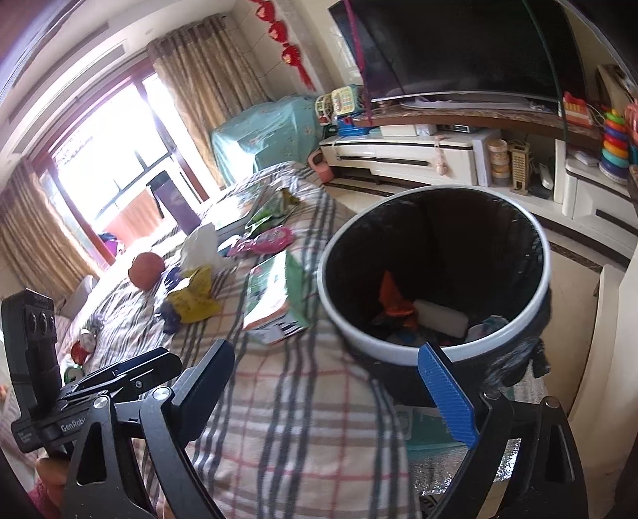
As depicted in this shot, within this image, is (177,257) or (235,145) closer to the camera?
(177,257)

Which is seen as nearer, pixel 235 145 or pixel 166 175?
pixel 166 175

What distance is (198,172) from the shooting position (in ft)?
7.35

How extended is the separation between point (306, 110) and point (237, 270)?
1.72 meters

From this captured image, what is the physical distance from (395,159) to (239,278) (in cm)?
117.5

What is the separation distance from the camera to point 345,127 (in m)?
1.42

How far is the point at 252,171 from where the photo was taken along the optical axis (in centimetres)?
165.2

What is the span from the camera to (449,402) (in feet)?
0.24

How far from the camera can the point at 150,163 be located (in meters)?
2.87

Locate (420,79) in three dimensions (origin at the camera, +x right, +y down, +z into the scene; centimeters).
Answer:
(48.8, -98.8, 88.0)

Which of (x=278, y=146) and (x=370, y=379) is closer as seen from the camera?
(x=370, y=379)

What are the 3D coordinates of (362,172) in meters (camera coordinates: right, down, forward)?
(0.252, -0.674, 1.516)

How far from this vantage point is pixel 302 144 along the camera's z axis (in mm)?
1635

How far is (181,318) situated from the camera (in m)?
0.28

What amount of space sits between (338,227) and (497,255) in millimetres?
219

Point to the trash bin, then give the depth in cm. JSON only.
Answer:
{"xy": [399, 351], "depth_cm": 13.5}

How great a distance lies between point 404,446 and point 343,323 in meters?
0.10

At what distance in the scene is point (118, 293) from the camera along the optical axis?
0.55 m
